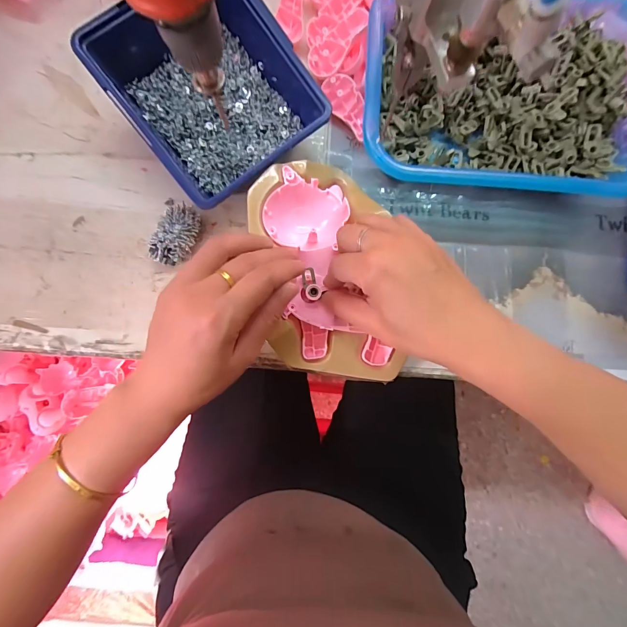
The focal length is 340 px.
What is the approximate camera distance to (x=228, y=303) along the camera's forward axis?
0.202 metres

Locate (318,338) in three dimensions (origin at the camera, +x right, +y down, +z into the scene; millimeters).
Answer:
(3, 21, 299)

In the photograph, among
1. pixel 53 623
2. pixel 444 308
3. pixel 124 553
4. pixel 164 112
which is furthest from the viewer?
pixel 124 553

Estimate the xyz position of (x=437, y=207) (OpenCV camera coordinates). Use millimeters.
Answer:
(123, -107, 337)

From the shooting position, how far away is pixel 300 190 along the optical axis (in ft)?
0.940

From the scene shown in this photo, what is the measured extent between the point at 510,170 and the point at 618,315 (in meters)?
0.178

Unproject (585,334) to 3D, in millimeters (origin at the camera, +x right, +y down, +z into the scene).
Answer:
(262, 18, 340)

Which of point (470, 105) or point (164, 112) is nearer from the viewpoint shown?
point (164, 112)

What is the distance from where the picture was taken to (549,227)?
0.339 meters

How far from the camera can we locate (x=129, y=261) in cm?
30.8

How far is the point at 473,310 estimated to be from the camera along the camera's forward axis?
203mm

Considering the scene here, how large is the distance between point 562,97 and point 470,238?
138 millimetres

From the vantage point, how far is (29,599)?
22.9 centimetres

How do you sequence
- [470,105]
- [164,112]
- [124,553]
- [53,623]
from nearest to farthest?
[164,112] → [470,105] → [53,623] → [124,553]

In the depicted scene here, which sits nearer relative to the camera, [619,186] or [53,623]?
[619,186]

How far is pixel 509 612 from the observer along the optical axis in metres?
1.007

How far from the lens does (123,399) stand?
0.224 m

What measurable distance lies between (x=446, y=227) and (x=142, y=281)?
0.983 feet

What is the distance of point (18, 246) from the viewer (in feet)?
0.981

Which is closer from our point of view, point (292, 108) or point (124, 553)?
point (292, 108)

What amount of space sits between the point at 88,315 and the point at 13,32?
28.5cm

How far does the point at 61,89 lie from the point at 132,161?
0.320 ft

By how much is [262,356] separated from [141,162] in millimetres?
221
